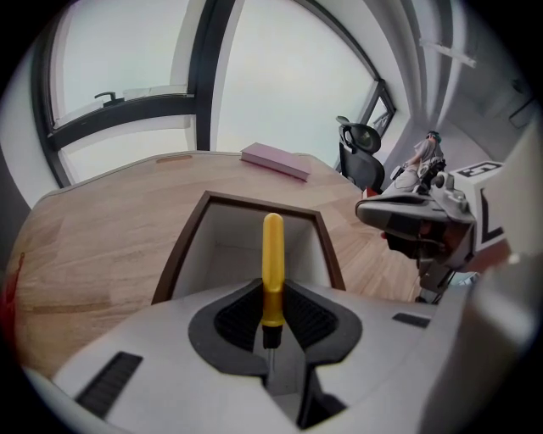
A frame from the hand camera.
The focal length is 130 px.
How much deeper does point x=237, y=257 sit in the image than the smooth yellow screwdriver at x=271, y=262?
a. 3.7 inches
b. 1.1 inches
c. 2.4 inches
d. 1.6 inches

c

Find the depth of the rectangular brown-rimmed container at x=254, y=202.
a. 4.9 inches
b. 3.1 inches
c. 7.8 inches

a

From this vantage point, how far off is point x=327, y=132?
a. 27.1 inches
b. 43.2 inches
c. 17.0 inches

b

How far away from the viewer does point x=371, y=180 sit?
a. 22.0 inches
b. 35.9 inches

a

So how far is the smooth yellow screwdriver at x=271, y=262 from the rectangular brown-rimmed container at x=254, y=202?
a. 2.4 inches
b. 5.6 inches
c. 3.6 inches
d. 1.5 inches

a

Point x=157, y=217 to point x=371, y=180, how far?
a. 33.0 inches
b. 22.2 inches

a

Find the depth of point x=372, y=154.
a. 19.9 inches
b. 10.6 inches

a

Camera-to-point x=157, y=217 range?
a. 7.3 inches
b. 15.8 inches

a

